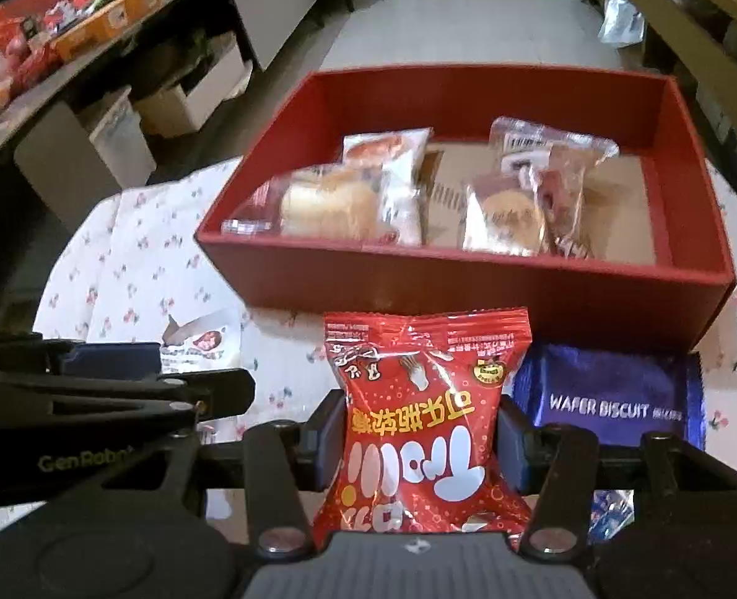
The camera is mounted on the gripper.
purple wafer biscuit packet pixel - (617,399)
point (100,36) depth value - 0.531 meters.
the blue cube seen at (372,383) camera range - Not in view.
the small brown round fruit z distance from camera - Can't see any small brown round fruit.
red open box pixel - (462,281)
